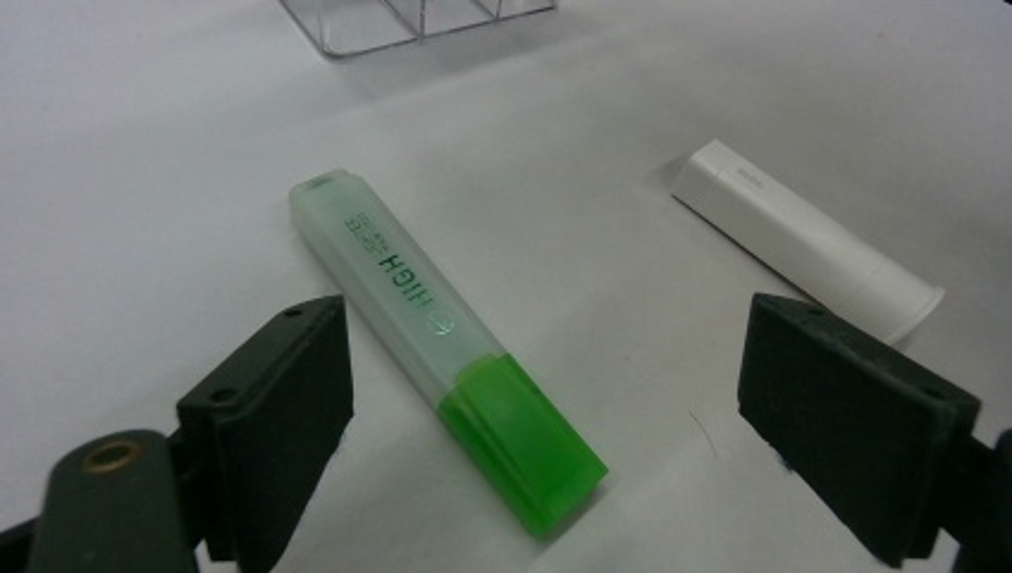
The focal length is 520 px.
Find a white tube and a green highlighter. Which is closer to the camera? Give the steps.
White tube: pixel (803, 239), depth ≈ 17.1 cm
Green highlighter: pixel (447, 347), depth ≈ 13.5 cm
Comparison: 13.5 < 17.1
Answer: green highlighter
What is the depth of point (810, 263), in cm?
17.2
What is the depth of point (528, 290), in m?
0.166
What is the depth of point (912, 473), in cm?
6.5
